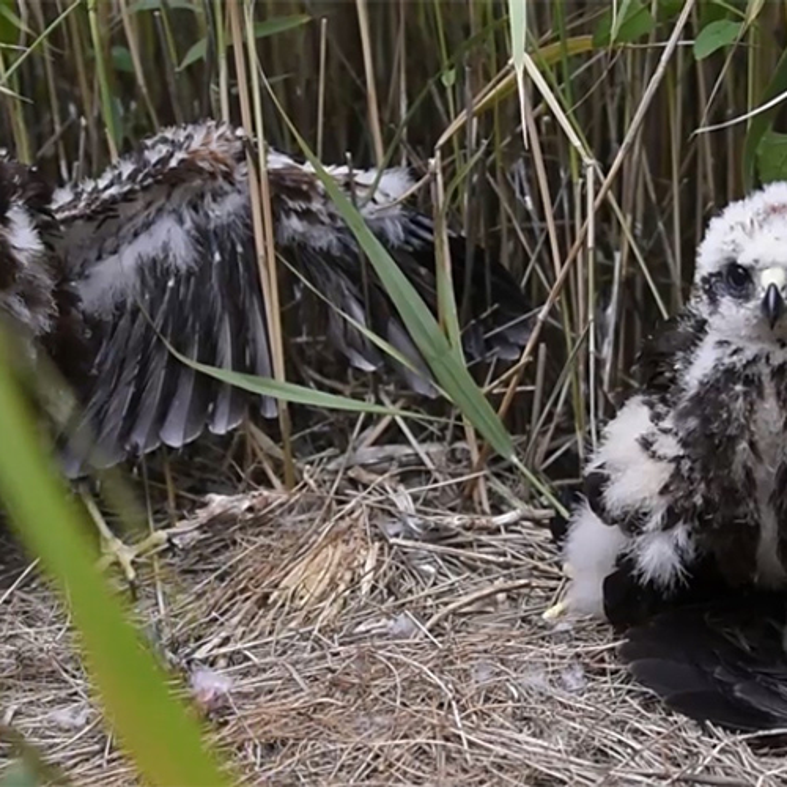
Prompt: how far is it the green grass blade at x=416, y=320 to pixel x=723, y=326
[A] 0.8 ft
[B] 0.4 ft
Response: [A]

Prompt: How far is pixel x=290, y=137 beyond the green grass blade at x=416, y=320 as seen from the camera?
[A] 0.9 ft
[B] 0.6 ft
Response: [A]

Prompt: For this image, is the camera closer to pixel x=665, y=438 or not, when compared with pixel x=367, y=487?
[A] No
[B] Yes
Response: [B]

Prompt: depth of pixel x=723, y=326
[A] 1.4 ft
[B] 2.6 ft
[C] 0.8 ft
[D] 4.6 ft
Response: [D]

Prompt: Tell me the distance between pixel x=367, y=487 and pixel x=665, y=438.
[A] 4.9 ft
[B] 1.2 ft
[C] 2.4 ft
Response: [B]

